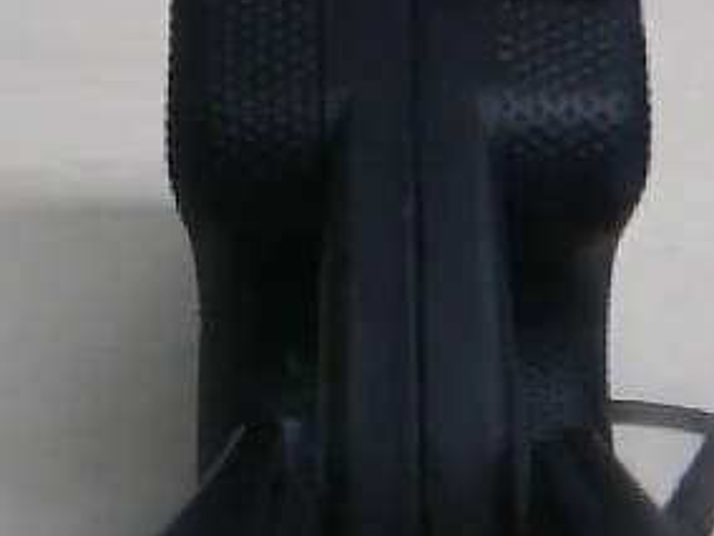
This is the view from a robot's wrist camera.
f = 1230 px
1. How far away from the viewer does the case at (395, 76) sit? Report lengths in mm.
116
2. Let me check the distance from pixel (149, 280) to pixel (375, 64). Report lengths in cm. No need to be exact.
22
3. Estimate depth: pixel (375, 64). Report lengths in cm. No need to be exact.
12
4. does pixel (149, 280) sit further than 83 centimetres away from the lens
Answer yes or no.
No.
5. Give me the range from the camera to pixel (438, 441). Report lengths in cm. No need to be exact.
11
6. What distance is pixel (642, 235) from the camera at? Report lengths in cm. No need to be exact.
39
